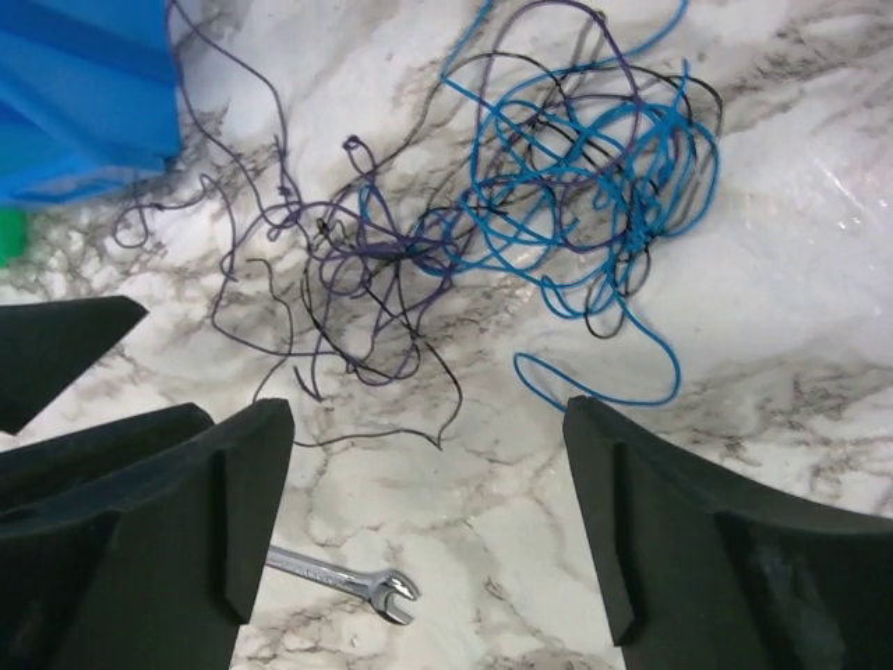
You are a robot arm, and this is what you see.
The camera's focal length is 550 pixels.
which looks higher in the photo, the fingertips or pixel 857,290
Pixel 857,290
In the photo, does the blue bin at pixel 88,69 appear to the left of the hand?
Yep
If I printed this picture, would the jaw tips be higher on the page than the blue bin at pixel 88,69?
Nope
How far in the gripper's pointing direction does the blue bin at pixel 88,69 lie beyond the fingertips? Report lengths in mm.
About 219 mm
